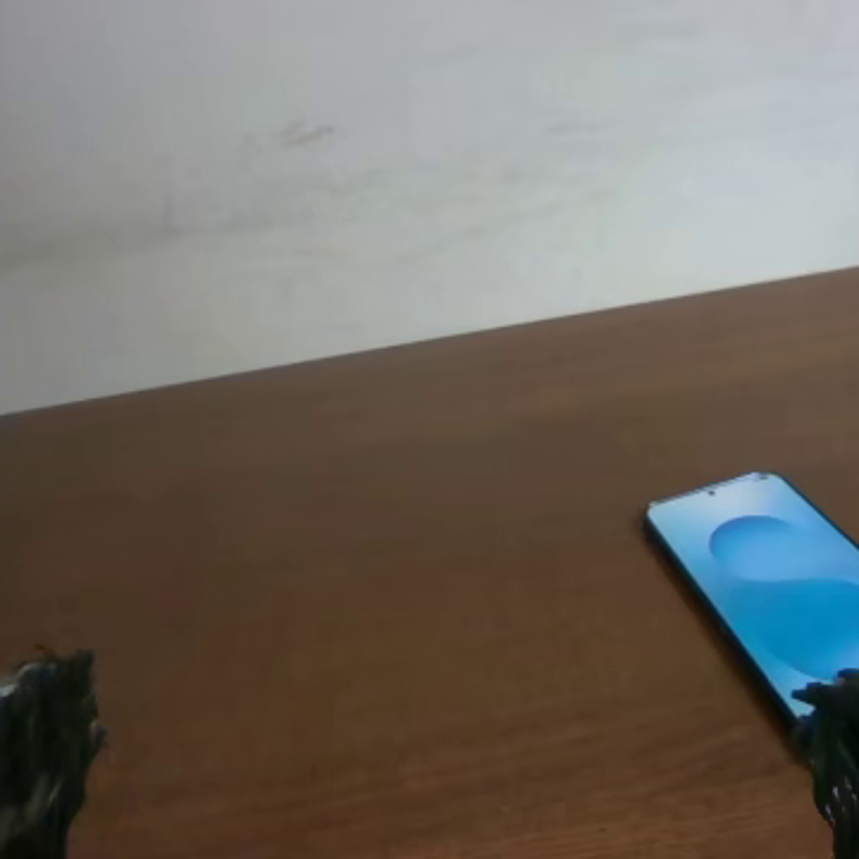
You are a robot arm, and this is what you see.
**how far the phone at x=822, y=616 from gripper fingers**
0.264 meters

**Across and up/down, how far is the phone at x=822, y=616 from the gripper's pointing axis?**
right 0.145 meters / down 0.132 meters

